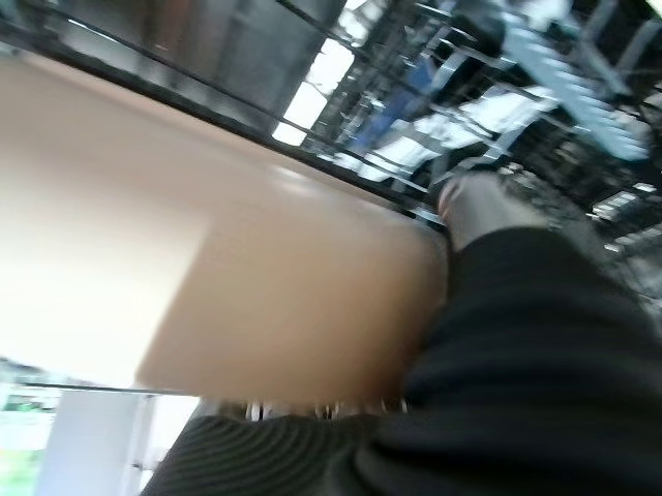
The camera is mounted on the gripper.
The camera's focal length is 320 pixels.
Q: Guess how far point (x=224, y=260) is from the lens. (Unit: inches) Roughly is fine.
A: 3 inches
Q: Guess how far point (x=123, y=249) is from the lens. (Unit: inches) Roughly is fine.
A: 3 inches
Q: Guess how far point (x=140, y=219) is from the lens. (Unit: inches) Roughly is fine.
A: 3 inches
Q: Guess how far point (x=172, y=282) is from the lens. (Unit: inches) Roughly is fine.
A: 3 inches
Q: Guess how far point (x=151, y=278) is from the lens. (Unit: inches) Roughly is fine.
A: 3 inches
